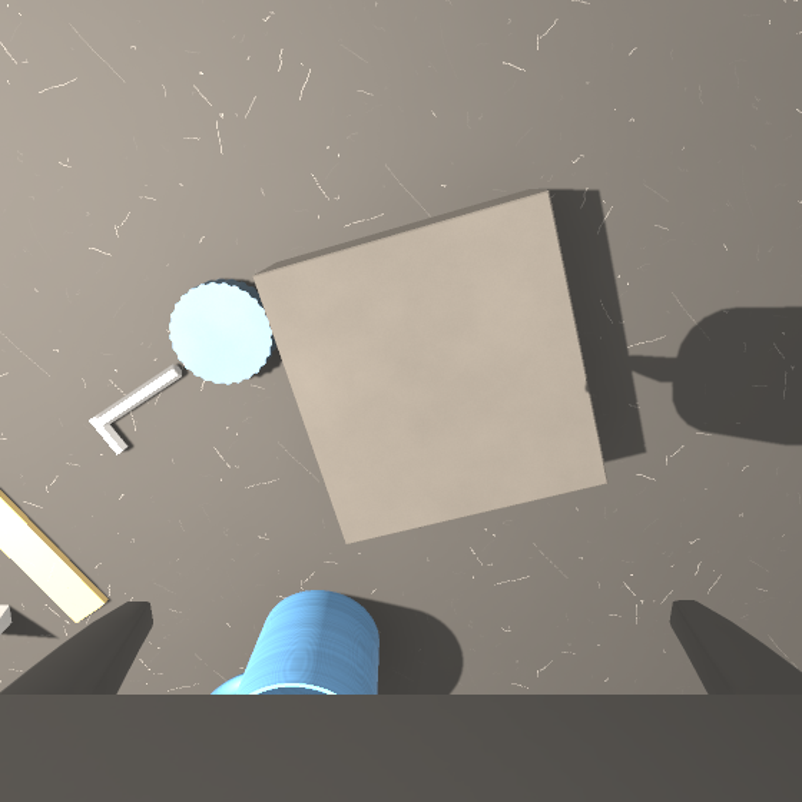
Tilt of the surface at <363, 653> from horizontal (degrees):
88 deg
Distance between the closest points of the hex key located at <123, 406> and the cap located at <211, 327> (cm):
1 cm
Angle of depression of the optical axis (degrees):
71 deg
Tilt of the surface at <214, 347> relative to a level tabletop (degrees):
0 deg
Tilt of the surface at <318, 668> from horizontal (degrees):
89 deg
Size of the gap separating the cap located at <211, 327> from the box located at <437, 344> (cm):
1 cm
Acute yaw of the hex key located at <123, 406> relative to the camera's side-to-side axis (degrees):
33 deg
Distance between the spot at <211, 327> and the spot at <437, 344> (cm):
12 cm
